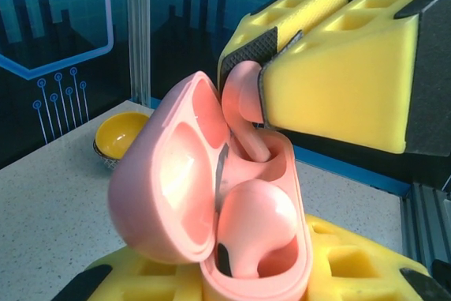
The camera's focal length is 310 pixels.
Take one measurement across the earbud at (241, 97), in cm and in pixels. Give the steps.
Physical size: about 2.7 cm
Edges: (238, 64), (248, 155)
Size in the image = sqrt((248 - 238)^2 + (155 - 64)^2) = 92 px
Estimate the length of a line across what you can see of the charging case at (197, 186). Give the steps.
Physical size: about 3.8 cm
Edges: (136, 138), (309, 273)
Size in the image = sqrt((309 - 136)^2 + (273 - 138)^2) = 219 px
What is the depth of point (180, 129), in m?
0.062
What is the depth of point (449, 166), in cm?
64.5
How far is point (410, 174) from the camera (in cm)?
68.7
